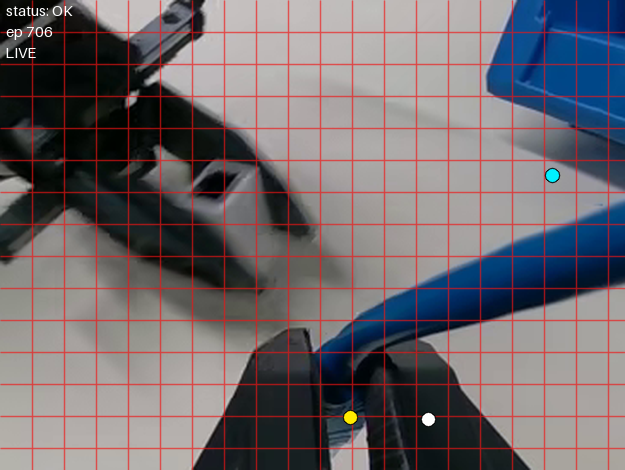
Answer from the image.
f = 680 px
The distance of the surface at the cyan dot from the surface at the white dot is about 19 centimeters.
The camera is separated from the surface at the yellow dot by 10 centimeters.
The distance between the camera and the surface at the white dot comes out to 7 centimeters.
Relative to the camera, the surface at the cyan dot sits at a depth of 24 centimeters.
